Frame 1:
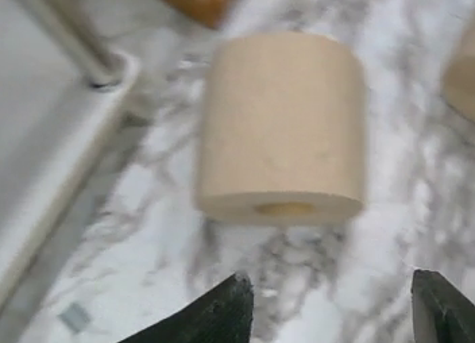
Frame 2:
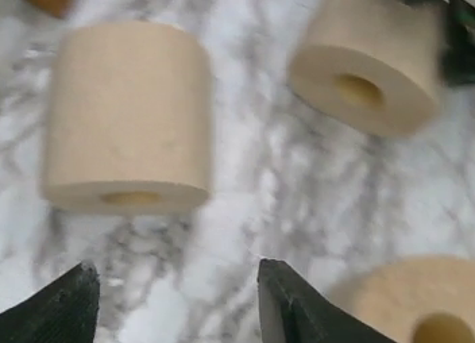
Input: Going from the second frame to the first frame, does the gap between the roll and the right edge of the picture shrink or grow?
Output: Shrink
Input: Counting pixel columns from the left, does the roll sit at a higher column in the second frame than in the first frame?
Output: No
